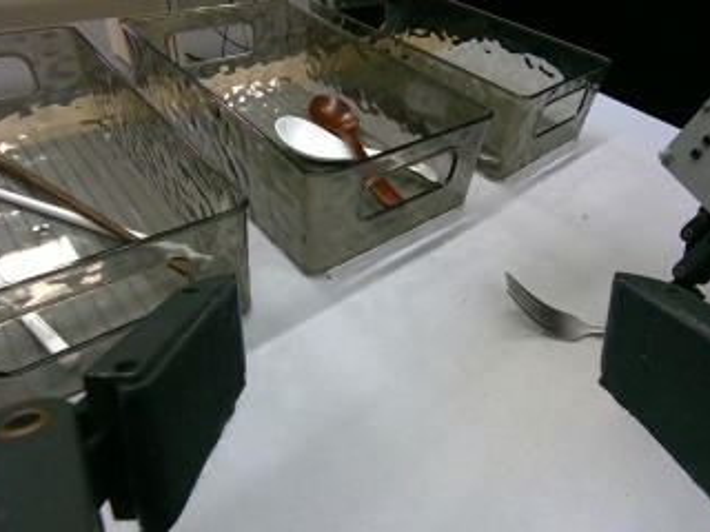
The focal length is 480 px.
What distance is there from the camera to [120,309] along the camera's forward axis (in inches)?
10.59

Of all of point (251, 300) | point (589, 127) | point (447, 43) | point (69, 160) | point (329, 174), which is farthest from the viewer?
point (447, 43)

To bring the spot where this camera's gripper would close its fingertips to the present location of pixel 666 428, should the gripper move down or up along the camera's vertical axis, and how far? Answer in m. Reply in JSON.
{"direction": "down", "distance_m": 0.020}

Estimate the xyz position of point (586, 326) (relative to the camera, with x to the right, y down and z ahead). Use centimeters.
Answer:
(14.4, 3.8, 28.9)

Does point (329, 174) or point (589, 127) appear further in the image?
point (589, 127)

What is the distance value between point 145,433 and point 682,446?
0.267 ft

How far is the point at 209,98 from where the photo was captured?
1.007 feet

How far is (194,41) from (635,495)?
1.505 ft

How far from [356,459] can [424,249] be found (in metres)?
0.16

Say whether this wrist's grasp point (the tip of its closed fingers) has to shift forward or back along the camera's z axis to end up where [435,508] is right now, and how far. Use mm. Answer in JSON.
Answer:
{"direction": "forward", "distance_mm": 93}

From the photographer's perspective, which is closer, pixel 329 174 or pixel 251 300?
pixel 329 174

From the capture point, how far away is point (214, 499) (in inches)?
7.99

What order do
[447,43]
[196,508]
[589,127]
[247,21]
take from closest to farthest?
[196,508]
[247,21]
[589,127]
[447,43]

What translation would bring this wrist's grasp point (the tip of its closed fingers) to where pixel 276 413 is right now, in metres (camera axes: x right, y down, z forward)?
(-0.054, 0.063, 0.121)

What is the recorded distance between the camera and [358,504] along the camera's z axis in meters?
0.21

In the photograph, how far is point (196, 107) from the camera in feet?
1.09

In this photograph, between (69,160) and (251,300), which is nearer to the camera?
(251,300)

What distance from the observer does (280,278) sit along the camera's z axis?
30.0 cm

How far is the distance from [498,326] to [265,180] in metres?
0.17

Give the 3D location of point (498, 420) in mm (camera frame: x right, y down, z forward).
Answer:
(73, 78, 239)

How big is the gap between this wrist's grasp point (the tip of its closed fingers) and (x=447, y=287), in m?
0.20

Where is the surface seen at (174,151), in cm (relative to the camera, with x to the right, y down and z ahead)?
(-10.4, -6.6, 28.4)

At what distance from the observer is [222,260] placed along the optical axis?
23.9 cm

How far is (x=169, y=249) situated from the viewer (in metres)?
0.21

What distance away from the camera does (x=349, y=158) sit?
0.38 metres

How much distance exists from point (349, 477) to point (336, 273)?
0.13 metres

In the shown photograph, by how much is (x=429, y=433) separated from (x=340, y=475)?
0.05 metres
